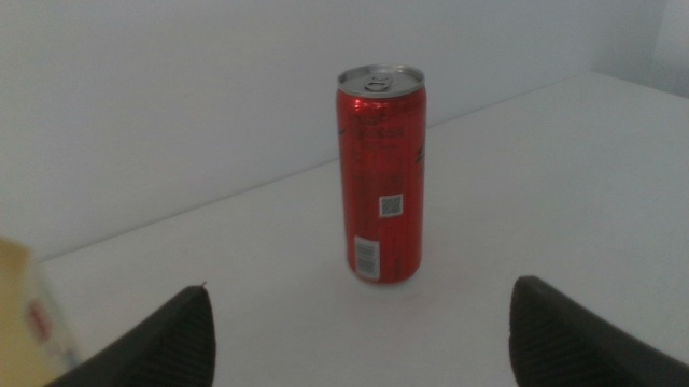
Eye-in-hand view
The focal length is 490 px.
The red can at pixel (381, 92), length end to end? Roughly 15.1 cm.
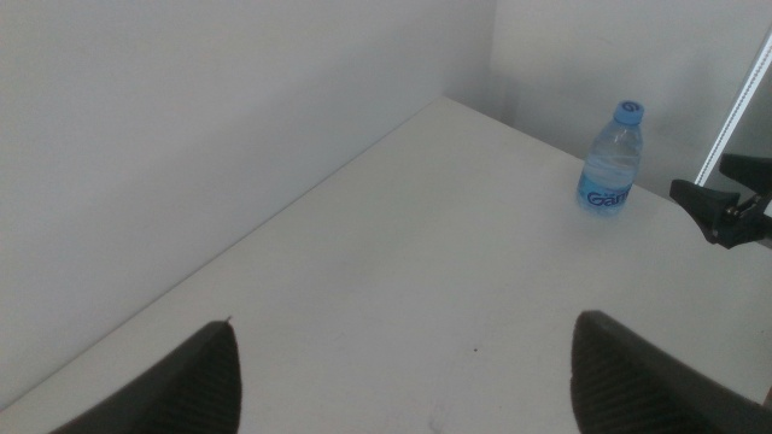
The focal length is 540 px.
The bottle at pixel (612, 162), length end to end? Roughly 15.5 cm.
